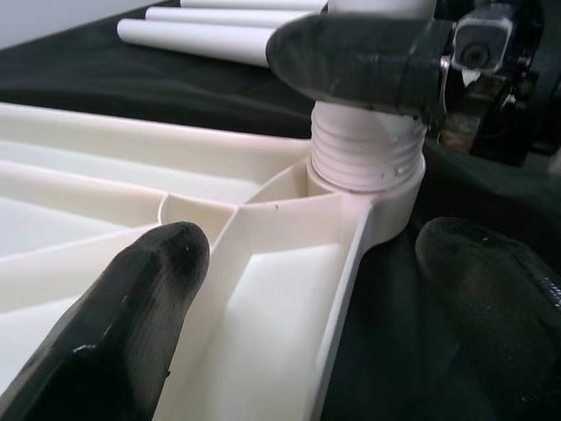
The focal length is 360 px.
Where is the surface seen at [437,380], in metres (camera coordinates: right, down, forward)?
(0.055, 0.061, 0.127)

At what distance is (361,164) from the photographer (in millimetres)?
142

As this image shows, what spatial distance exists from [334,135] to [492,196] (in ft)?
0.344

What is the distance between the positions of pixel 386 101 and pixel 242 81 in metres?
0.227

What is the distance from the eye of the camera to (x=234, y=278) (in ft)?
0.483

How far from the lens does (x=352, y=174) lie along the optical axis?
145 millimetres

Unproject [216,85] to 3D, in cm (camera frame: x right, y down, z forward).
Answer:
(-5.6, -10.4, 29.3)

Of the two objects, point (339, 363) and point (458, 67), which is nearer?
point (458, 67)

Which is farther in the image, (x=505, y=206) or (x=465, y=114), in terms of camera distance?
(x=505, y=206)

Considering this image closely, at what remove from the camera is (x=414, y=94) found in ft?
0.286

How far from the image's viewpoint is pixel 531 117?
8.7cm

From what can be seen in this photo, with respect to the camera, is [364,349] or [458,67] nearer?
[458,67]

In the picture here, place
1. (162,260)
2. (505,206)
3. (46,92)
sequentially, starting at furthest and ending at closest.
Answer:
(46,92), (505,206), (162,260)

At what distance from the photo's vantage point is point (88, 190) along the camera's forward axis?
17.9cm

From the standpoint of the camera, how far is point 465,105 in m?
0.088

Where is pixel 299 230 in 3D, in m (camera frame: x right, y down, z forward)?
(0.006, 0.008, 0.153)

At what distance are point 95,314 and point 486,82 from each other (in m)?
0.097

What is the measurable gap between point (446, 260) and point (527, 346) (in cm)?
2.5

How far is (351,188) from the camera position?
0.489 ft

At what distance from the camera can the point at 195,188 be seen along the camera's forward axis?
0.195 meters

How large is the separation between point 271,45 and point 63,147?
18.9 centimetres

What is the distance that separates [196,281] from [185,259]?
1.1 centimetres

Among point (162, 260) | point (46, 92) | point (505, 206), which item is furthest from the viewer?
point (46, 92)
